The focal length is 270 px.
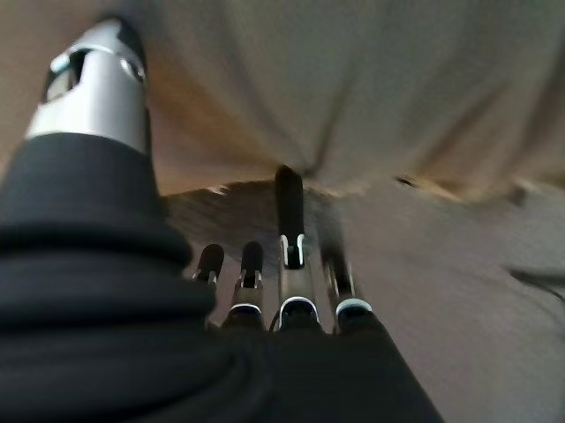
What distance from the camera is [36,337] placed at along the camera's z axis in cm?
4.3

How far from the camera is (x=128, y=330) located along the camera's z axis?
0.162 feet

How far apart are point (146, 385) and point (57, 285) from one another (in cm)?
2.1

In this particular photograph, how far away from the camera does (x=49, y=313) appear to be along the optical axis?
0.141 ft

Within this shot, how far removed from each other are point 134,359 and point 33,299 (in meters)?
0.018

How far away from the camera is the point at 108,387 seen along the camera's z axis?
1.67 inches

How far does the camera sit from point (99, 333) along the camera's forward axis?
0.153ft

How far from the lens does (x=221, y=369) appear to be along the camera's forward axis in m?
0.055

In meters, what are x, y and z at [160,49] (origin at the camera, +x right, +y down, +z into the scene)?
(-0.038, -0.055, 0.104)

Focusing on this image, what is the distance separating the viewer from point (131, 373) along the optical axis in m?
0.045

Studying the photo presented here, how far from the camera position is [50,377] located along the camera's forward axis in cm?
4.0

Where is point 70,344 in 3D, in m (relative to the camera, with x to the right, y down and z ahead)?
(-0.030, 0.023, 0.044)

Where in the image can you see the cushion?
(353,87)
